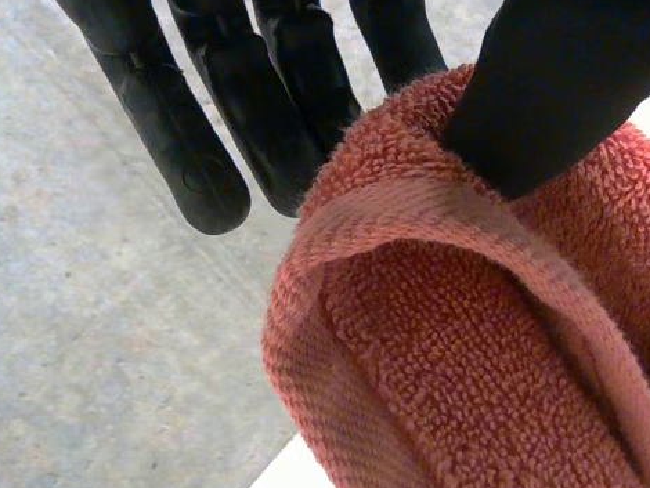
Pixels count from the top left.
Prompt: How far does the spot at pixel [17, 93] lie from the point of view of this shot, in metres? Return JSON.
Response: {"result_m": 0.602}

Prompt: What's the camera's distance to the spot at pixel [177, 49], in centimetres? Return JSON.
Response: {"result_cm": 67.8}

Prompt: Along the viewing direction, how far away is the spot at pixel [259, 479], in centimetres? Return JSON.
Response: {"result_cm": 64.9}

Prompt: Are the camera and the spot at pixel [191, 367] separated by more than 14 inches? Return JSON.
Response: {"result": true}

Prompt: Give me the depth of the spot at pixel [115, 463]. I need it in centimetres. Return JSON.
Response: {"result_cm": 60.2}

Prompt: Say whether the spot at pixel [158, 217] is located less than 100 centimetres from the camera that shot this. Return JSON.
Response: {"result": true}

